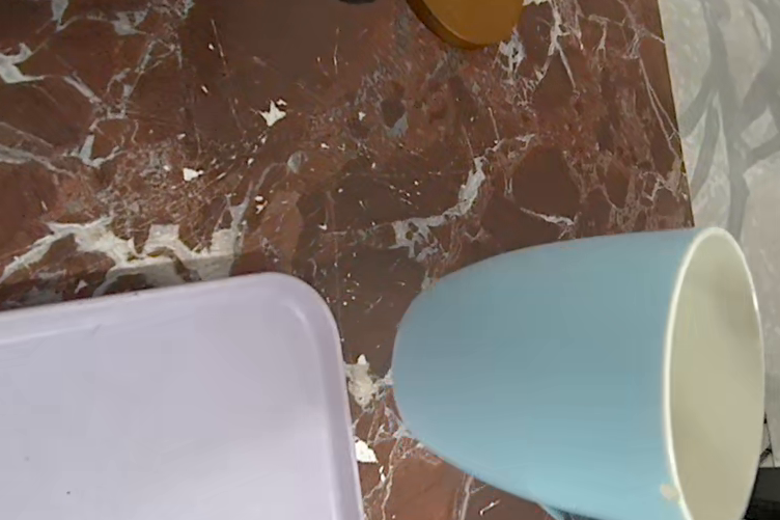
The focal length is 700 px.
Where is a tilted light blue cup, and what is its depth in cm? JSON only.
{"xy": [544, 374], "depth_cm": 19.6}
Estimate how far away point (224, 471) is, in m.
0.30
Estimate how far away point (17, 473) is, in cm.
24.2
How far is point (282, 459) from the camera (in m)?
0.32
